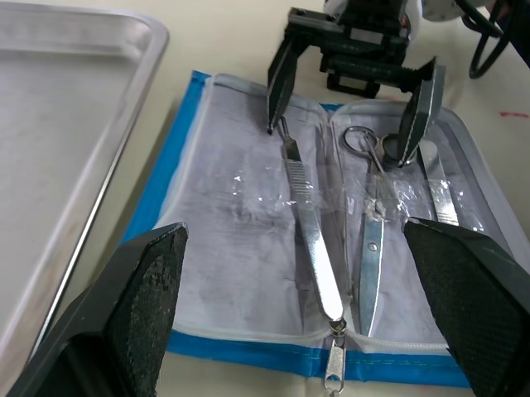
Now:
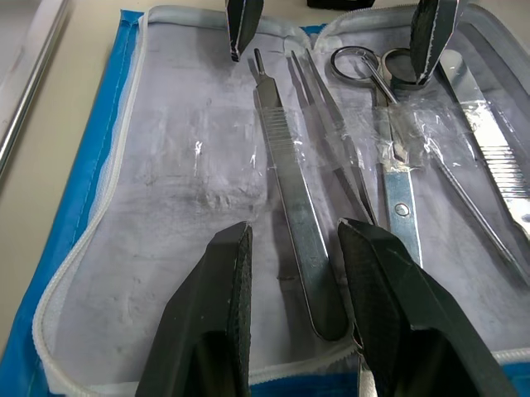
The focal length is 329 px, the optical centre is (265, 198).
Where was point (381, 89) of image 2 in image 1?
[374, 161]
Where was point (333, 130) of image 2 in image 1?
[335, 186]
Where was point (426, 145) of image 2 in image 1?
[399, 206]
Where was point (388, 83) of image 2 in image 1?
[381, 157]
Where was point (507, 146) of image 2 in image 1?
[455, 216]
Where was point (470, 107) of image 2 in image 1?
[435, 184]
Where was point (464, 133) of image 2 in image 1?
[427, 202]
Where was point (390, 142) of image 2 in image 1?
[374, 200]
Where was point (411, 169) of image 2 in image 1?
[385, 221]
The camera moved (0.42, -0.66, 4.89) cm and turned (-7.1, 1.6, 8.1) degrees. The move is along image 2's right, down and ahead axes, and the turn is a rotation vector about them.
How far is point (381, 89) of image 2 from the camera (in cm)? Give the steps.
In image 1: (374, 161)
Lens distortion: small
Corrected for the turn = (374, 161) rotated by (7.1, -1.6, -8.1) degrees = (357, 105)
Parallax in x = 357 - 381 = -24 px
Pixels from centre = 357 - 265 = 92 px
Depth = (focal length * move right - pixels from centre * move ahead) / parallax = (329 * 0.42 - 92 * 4.89) / (-24) = (138.18 - 449.88) / (-24) = -311.7 / (-24) = 13.0 cm
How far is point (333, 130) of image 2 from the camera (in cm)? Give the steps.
In image 1: (335, 186)
Lens distortion: small
Corrected for the turn = (335, 186) rotated by (7.1, -1.6, -8.1) degrees = (321, 136)
Parallax in x = 321 - 333 = -12 px
Pixels from centre = 321 - 265 = 56 px
Depth = (focal length * move right - pixels from centre * move ahead) / parallax = (329 * 0.42 - 56 * 4.89) / (-12) = (138.18 - 273.84) / (-12) = -135.66 / (-12) = 11.3 cm
